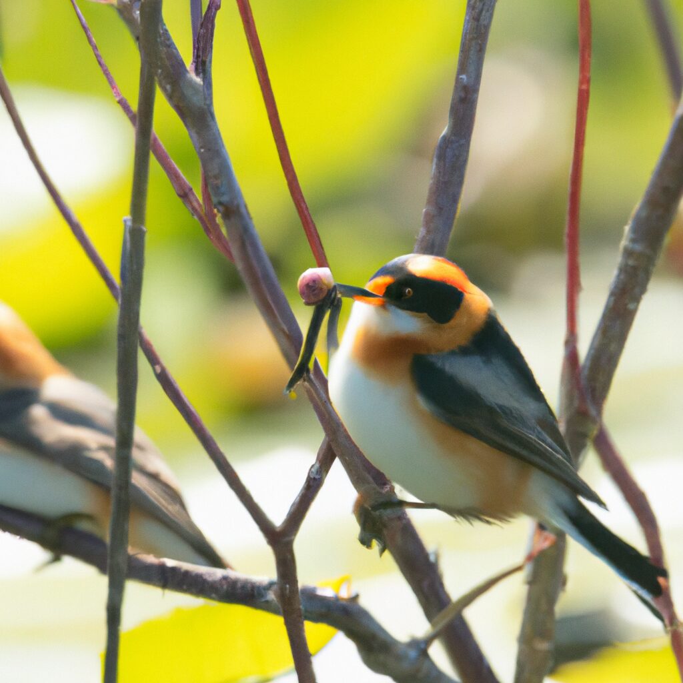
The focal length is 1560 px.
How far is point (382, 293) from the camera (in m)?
0.398
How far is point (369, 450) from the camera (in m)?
0.387
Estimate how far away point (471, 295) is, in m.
0.416
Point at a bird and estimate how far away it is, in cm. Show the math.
Pixel: (462, 409)
Edge pixels: (347, 286), (651, 605)
Size in the image = √((651 - 347)² + (605 - 286)²) = 441 px
True size ≈ 11.5 cm
Depth = focal length · true size / size in the image = 1560 · 11.5 / 441 = 40.7 cm
